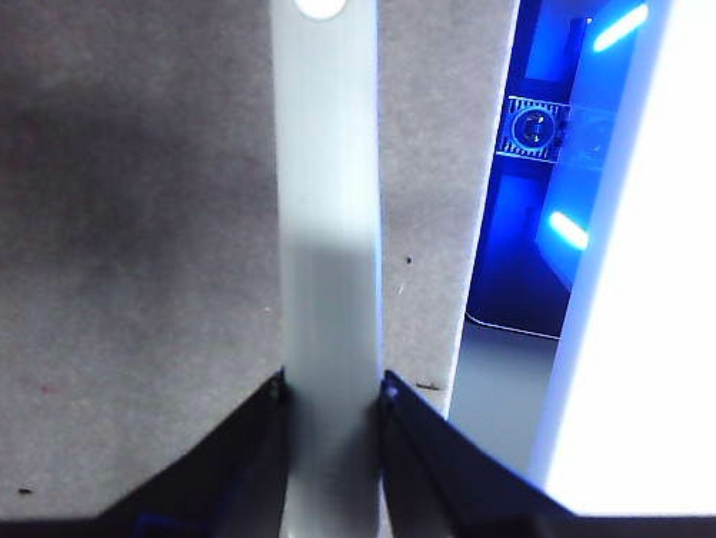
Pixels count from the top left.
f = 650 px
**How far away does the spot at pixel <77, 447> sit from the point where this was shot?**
9.6 inches

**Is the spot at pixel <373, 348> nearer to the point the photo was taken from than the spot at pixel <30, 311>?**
yes

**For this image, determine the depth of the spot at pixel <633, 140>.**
8.6 inches

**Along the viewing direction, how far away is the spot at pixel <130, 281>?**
9.1 inches

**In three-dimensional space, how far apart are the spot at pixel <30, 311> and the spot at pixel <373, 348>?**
6.6 inches

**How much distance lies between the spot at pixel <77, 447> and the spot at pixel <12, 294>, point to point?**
2.5 inches

